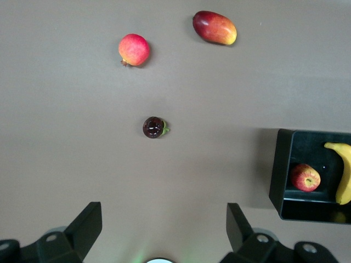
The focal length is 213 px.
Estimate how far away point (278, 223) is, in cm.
67.1
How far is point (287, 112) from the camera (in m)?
0.611
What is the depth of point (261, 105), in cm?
61.0
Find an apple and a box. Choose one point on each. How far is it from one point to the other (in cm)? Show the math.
Apple: at (305, 177), depth ≈ 57.3 cm
Box: at (279, 170), depth ≈ 58.0 cm
Offset in the image plane ≈ 7.1 cm
Depth offset = 58.0 − 57.3 = 0.7 cm
Total distance = √(offset in the image plane² + depth offset²) = √(7.1² + 0.7²) = 7.1 cm
